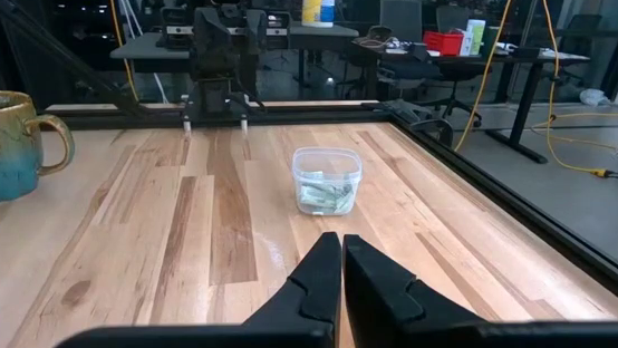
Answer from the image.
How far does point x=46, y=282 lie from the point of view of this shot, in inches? 12.2 inches
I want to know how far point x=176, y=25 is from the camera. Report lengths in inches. 19.9 inches
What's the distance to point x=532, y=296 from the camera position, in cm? 31.8 centimetres
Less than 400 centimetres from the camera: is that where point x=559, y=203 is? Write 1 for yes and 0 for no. 1
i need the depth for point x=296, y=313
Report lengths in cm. 6.0 centimetres
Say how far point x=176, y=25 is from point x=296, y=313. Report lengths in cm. 53.2 centimetres
